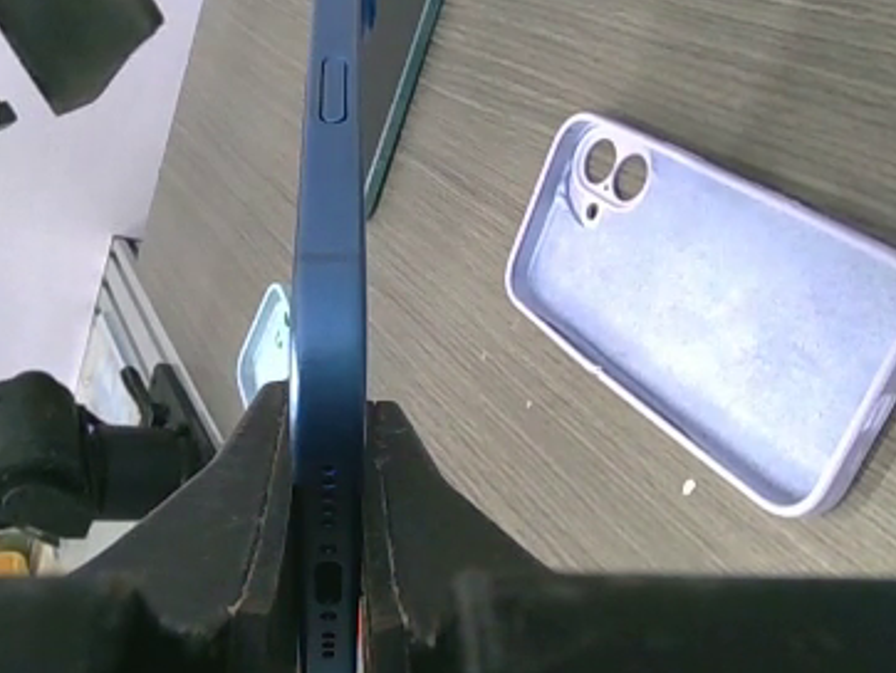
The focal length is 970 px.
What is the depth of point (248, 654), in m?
0.065
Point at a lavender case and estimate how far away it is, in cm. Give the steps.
Position in the image: (761, 327)
Edges: (653, 420), (767, 192)
Span in the image = √((767 - 653)² + (420 - 192)²) = 255 px
Actual span ≈ 7.8 cm
Depth = focal length × actual span / span in the image = 970 × 7.8 / 255 = 29.7 cm
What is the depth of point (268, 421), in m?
0.124
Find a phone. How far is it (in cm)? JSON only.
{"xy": [327, 251], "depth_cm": 10.8}
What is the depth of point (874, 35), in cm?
25.7
